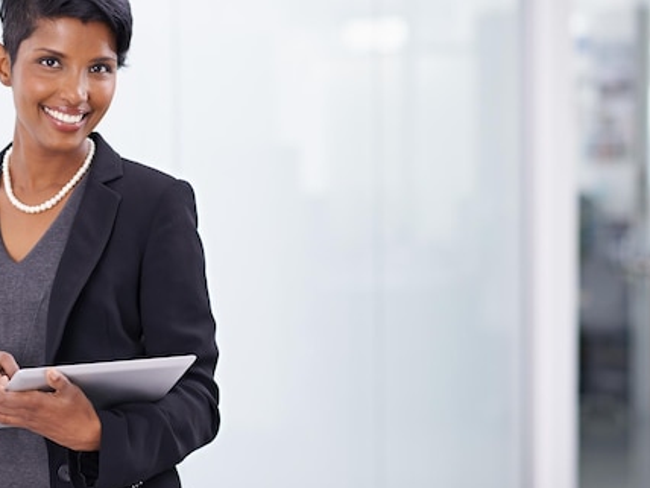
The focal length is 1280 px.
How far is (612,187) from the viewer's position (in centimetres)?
534

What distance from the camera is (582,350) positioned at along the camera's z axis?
5229mm

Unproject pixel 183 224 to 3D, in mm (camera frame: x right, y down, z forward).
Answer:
(-211, -29, 1892)

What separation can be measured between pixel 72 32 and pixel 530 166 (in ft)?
10.9

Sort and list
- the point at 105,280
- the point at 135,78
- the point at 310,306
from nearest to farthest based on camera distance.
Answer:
the point at 105,280 → the point at 135,78 → the point at 310,306

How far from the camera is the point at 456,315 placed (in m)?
4.63

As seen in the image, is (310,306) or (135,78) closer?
(135,78)

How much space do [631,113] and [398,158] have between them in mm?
1545

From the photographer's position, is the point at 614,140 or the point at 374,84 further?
the point at 614,140

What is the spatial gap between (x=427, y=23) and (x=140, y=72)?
54.9 inches

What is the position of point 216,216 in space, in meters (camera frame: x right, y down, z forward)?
(-0.31, -0.08, 3.62)

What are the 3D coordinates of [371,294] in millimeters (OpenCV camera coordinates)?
(152, 165, 4211)

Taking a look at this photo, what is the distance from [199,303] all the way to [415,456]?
269cm

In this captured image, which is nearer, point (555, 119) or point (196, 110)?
point (196, 110)

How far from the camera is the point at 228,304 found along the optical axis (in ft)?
12.0

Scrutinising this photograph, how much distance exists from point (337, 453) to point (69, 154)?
92.2 inches

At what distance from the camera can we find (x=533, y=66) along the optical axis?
193 inches

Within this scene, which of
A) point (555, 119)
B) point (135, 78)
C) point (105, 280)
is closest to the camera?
point (105, 280)

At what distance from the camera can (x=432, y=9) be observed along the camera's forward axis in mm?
4443

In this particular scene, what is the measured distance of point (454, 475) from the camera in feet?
15.3

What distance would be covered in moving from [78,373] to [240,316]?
6.57ft

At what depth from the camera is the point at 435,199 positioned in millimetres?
4484

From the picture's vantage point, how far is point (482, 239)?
475cm
